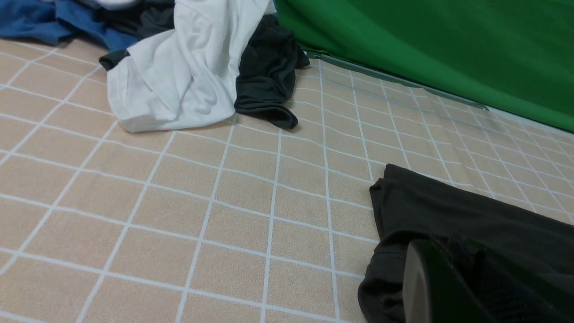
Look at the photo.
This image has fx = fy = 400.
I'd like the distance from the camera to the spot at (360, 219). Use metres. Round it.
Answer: Approx. 0.34 metres
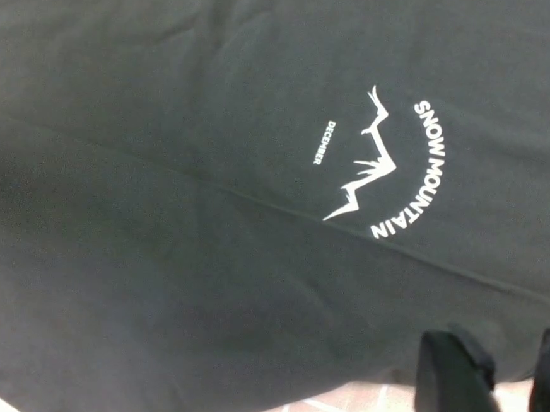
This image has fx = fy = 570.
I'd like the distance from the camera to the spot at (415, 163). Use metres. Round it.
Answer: Approx. 0.33 metres
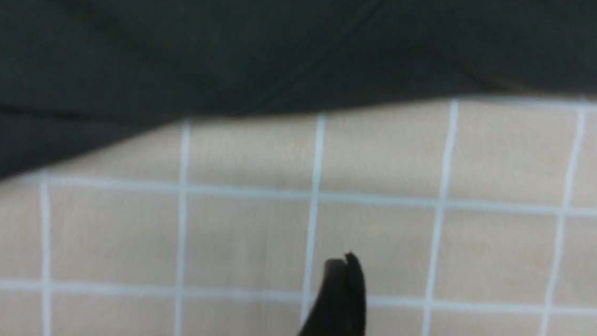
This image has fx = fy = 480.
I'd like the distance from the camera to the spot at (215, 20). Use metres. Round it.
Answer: Approx. 0.19 metres
